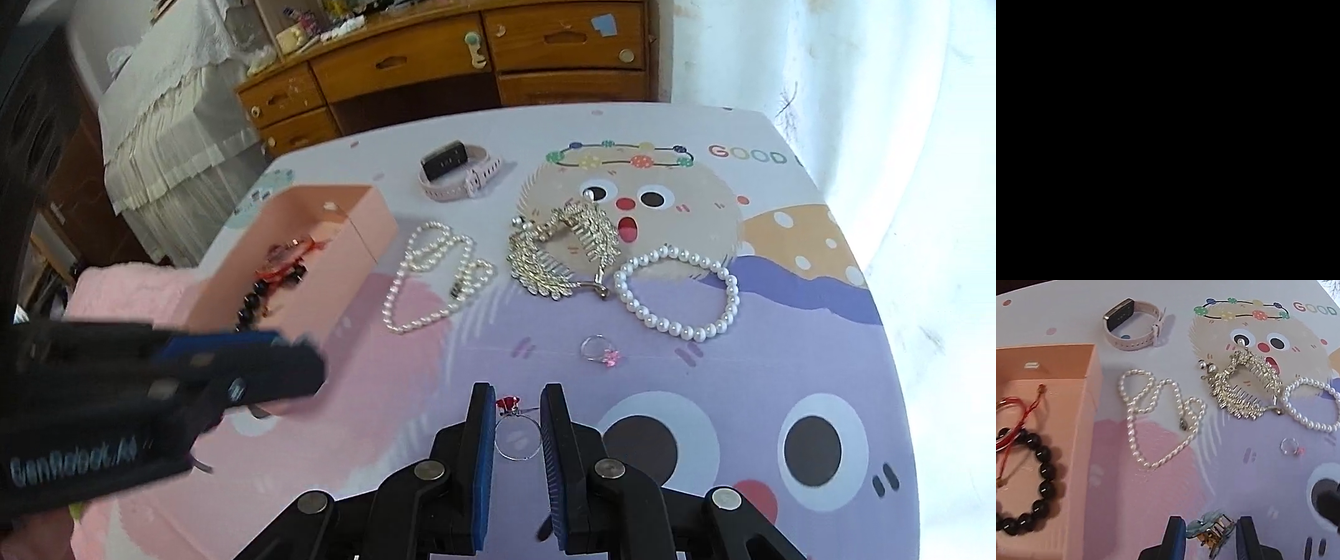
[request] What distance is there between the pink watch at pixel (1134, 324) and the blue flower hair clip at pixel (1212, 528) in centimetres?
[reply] 24.9
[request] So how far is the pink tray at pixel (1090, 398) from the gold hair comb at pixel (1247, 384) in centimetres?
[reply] 15.1
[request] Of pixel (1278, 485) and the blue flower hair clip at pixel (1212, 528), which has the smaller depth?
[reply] blue flower hair clip at pixel (1212, 528)
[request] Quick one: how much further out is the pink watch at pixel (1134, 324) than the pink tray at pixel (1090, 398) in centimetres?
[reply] 7.9
